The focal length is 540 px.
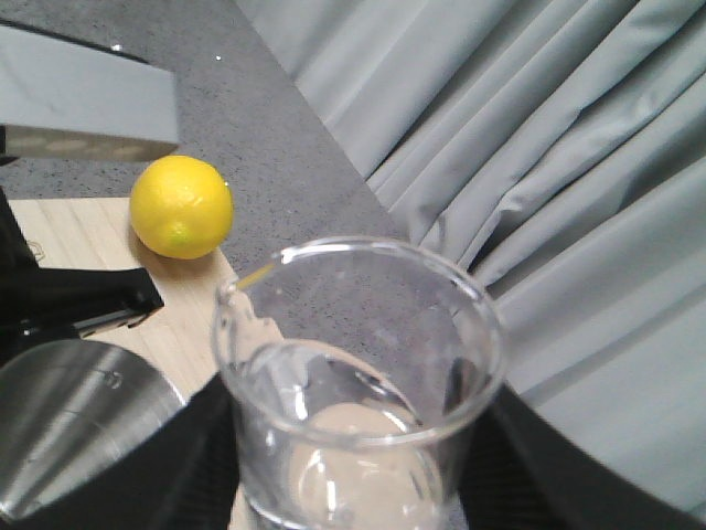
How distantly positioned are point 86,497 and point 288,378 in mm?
75

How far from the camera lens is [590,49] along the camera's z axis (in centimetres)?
57.1

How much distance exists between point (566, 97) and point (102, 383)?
0.556 metres

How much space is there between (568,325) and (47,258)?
1.755ft

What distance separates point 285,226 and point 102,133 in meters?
0.411

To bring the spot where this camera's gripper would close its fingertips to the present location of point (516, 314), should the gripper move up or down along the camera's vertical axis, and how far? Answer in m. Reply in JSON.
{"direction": "down", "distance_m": 0.040}

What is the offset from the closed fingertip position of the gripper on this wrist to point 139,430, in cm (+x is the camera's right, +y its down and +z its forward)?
(-5.4, 1.1, 1.5)

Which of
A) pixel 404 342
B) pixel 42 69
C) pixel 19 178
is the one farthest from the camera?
pixel 19 178

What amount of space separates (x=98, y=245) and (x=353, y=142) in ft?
1.493

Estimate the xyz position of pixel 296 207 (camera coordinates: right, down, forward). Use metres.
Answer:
(-0.065, -0.049, 0.576)

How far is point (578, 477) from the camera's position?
0.241 feet

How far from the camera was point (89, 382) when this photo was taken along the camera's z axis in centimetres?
12.9

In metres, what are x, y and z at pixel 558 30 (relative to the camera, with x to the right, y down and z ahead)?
(0.214, -0.236, 0.578)

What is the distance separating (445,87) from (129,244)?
0.468 metres

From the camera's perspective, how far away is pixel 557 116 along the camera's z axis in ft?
1.880

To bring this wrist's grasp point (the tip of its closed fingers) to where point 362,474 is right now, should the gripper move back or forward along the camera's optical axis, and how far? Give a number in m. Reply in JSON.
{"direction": "back", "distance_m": 0.023}

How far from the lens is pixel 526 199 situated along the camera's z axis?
0.597 m

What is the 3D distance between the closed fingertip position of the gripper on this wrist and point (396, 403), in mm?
31

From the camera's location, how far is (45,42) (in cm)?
11.5

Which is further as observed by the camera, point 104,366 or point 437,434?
point 104,366

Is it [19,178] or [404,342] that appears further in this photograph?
[19,178]

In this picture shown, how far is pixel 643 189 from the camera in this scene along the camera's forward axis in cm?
56.5

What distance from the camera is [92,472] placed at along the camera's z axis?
127mm

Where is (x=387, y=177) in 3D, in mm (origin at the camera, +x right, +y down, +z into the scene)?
(41, -102, 723)

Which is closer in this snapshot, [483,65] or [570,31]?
[570,31]

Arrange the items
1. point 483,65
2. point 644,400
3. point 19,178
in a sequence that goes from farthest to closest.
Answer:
point 483,65
point 644,400
point 19,178

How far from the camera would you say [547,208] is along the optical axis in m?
0.597
